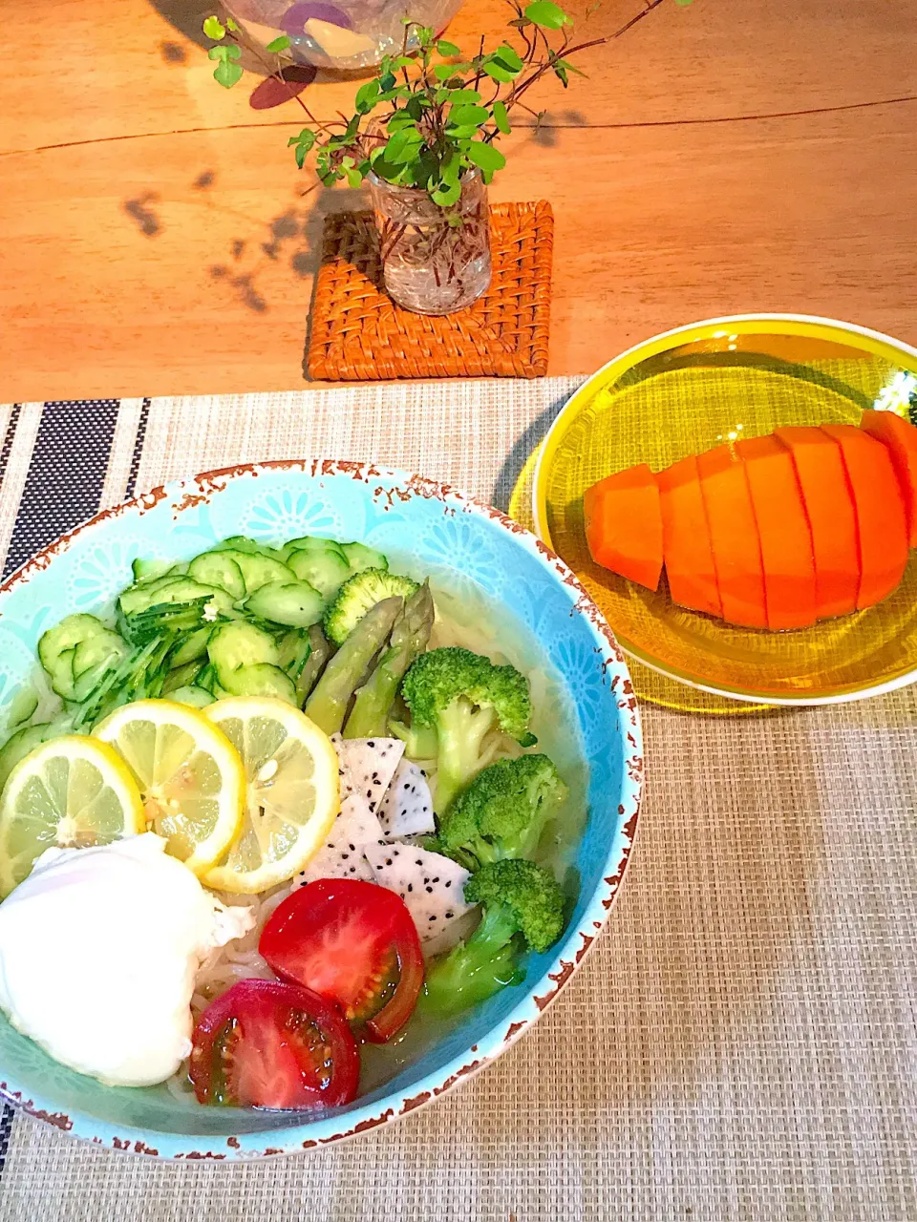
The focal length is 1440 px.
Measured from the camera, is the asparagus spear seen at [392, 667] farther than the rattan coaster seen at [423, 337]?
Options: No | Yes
No
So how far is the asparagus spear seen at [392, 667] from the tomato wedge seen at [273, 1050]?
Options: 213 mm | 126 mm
126 mm
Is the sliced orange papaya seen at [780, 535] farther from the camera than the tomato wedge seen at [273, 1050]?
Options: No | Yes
Yes
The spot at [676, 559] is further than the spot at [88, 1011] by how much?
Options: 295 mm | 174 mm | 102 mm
102 mm
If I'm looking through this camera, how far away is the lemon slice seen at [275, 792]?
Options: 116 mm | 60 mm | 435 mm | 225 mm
435 mm
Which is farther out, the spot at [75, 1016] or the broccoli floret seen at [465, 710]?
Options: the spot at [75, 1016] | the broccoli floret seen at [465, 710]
the broccoli floret seen at [465, 710]
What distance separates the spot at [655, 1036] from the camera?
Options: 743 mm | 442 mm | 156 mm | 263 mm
442 mm
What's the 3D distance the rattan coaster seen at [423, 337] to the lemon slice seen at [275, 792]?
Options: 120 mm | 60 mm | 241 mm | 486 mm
241 mm
